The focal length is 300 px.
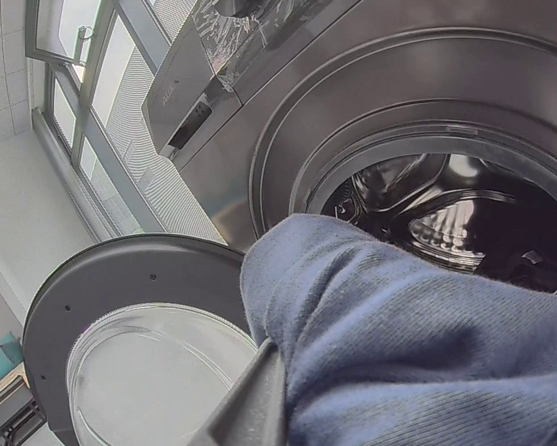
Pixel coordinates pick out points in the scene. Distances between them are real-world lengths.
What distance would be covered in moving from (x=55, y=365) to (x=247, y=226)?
339mm

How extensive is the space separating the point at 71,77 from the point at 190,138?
9.678 feet

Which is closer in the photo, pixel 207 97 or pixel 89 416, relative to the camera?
pixel 207 97

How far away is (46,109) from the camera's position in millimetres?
3118

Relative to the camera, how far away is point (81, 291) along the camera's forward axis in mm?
337

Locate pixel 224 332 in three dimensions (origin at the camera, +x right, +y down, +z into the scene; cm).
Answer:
(-6.8, 14.0, 36.8)

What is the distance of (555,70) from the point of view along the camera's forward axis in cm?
11.6

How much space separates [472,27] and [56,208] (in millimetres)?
4030

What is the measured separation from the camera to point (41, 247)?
2.83 metres

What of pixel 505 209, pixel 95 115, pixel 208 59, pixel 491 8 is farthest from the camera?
pixel 95 115

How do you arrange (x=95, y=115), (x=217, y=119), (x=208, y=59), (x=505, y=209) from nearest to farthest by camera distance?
(x=208, y=59)
(x=217, y=119)
(x=505, y=209)
(x=95, y=115)

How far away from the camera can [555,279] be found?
0.849 feet

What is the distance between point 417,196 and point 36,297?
648 millimetres

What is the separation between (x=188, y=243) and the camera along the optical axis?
14.47 inches

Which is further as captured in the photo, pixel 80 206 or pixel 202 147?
pixel 80 206

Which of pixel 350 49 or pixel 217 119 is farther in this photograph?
pixel 217 119

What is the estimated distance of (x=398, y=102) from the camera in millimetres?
196

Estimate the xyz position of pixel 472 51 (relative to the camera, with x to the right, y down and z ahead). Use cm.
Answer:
(12.1, -10.4, 14.1)

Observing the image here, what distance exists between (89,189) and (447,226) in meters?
3.91

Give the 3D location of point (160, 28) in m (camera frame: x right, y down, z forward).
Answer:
(-0.645, -1.000, 1.300)

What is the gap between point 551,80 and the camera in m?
0.12

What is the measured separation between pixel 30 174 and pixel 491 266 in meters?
4.24

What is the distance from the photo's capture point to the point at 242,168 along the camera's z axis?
1.109ft
